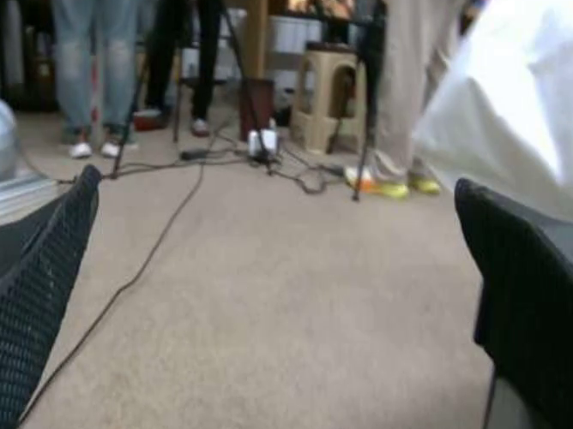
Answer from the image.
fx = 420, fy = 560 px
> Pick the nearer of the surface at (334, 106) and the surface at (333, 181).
The surface at (333, 181) is in front.
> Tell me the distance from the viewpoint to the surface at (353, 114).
6.9 ft or so.
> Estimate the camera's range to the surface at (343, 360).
It's about 2.8 ft away.
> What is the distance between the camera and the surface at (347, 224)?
4.6 ft, roughly.
